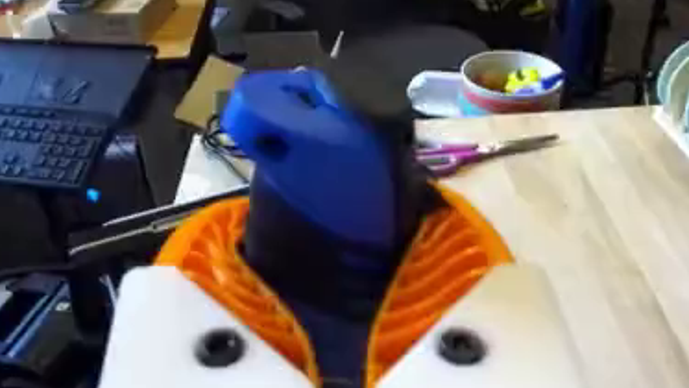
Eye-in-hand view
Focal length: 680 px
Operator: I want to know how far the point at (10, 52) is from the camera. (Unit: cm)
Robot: 104.4 cm.
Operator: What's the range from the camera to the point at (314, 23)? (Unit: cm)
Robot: It's 201.5 cm away.
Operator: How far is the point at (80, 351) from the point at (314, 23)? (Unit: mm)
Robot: I get 1751 mm.
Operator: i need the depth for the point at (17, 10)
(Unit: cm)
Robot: Roughly 159.5 cm.
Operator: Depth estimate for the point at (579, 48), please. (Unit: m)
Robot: It's 2.323 m away.
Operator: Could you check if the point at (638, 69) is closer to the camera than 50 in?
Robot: no
